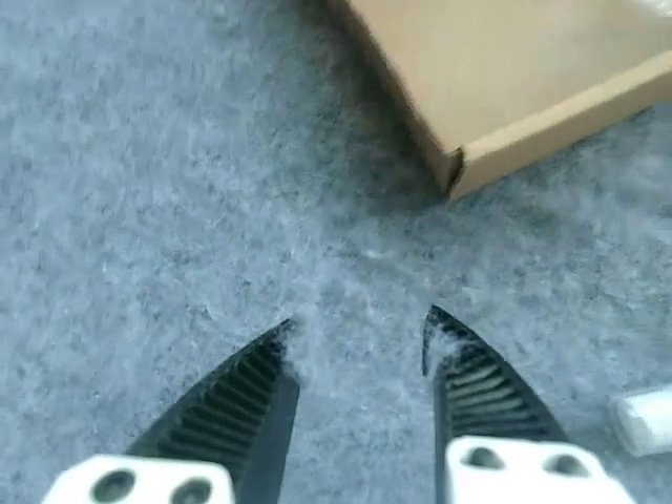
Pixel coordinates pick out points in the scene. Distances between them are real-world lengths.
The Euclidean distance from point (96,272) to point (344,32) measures 0.135 m.
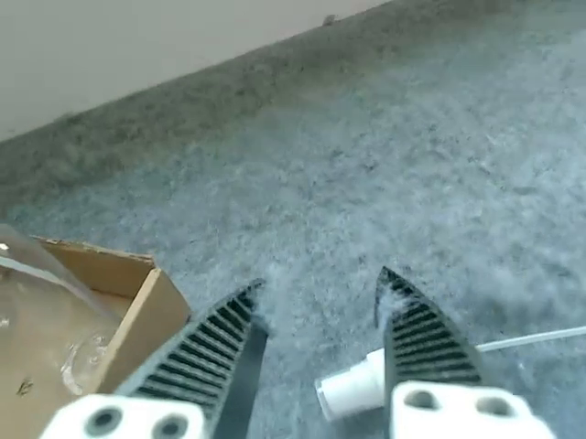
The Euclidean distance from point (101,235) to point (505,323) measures 0.237 m.
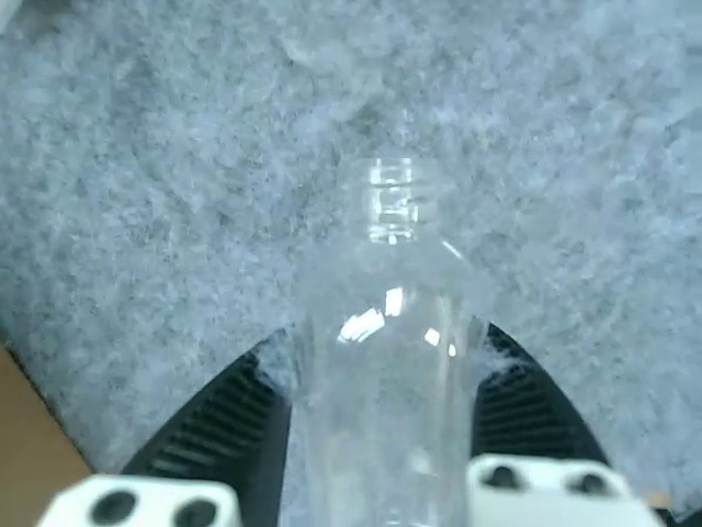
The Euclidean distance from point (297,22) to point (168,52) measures 0.032 m.
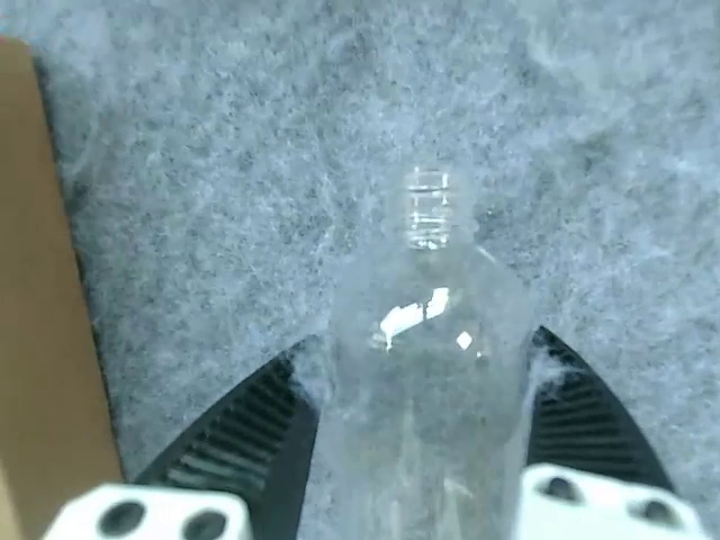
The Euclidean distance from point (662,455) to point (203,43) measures 0.153 m.
